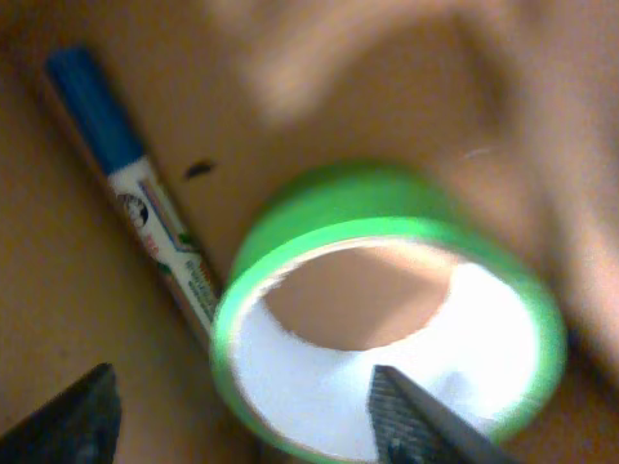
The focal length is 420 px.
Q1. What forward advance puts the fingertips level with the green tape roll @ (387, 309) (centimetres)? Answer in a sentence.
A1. Along where the gripper points, the separation between its tips and the green tape roll @ (387, 309) is 6.5 centimetres.

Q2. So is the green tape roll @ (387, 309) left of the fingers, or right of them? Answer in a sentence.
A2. Relative to my fingers, the green tape roll @ (387, 309) is on my right.

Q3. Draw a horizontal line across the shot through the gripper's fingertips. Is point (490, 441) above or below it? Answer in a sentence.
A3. Point (490, 441) appears below the gripper's fingertips in the shot.

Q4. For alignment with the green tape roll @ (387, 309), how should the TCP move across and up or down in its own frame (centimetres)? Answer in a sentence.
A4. The sideways and vertical offset from the gripper's axis to the green tape roll @ (387, 309) is 5.5 centimetres to the right and 2.6 centimetres down.

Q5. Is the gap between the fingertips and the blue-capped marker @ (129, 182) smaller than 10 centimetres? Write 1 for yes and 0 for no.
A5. 1

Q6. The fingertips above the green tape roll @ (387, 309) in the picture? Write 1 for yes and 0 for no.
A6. 0.

